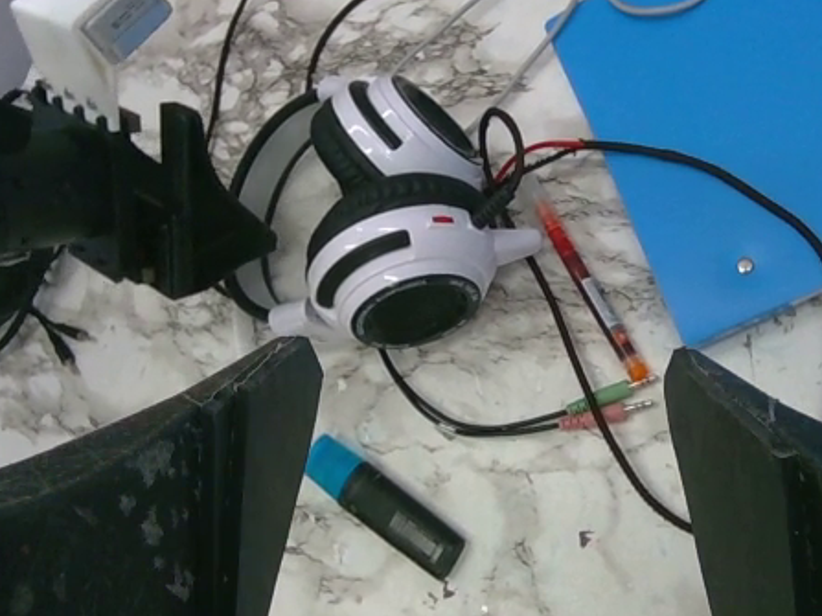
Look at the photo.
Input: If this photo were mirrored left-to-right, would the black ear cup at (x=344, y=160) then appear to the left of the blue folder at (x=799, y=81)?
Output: no
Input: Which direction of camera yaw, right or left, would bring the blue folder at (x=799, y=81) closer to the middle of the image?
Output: right
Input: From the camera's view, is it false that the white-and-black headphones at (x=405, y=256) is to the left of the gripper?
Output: no
